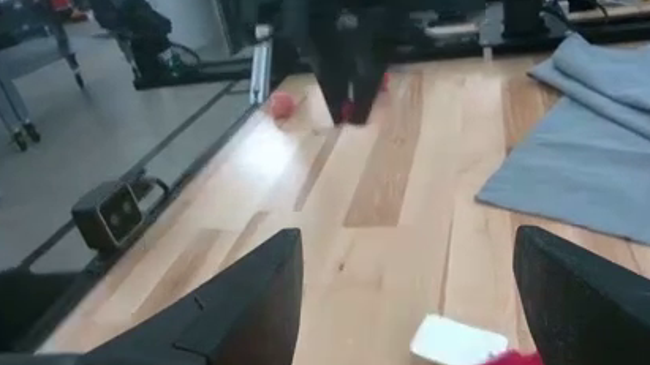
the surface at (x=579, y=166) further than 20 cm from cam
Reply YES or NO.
YES
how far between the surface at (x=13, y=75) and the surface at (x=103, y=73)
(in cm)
I'd say 103.7 cm.
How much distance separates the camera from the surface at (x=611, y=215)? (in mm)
Roughly 359 mm from the viewpoint.
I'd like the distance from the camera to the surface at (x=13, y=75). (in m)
It's about 3.528 m away.
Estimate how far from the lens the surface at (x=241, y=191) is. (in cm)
I'd say 51.2 cm.
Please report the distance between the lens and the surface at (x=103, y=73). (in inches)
Depth: 178.2 in.
